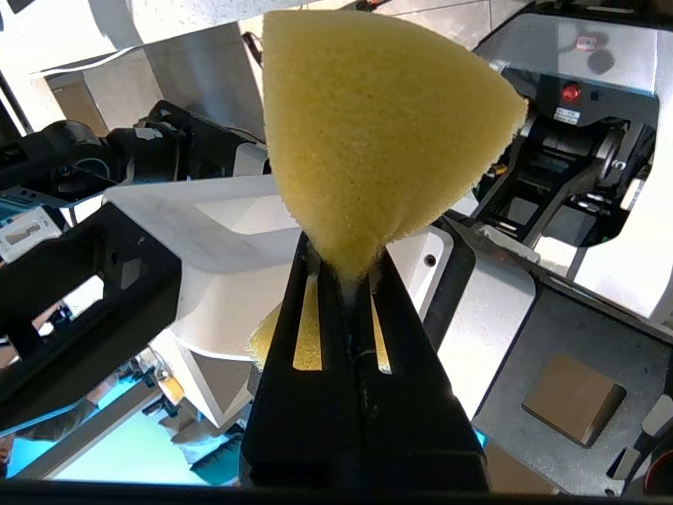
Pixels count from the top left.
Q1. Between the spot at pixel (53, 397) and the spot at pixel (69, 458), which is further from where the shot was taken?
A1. spot at pixel (69, 458)

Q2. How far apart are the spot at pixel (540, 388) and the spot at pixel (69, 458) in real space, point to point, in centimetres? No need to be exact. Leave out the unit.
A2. 364

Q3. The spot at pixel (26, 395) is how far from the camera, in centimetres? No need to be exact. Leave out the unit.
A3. 21

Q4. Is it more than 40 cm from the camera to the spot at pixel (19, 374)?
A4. Nope

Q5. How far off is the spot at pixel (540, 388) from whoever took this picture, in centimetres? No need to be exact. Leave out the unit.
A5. 37

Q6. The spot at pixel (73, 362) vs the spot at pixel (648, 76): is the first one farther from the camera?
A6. Nope

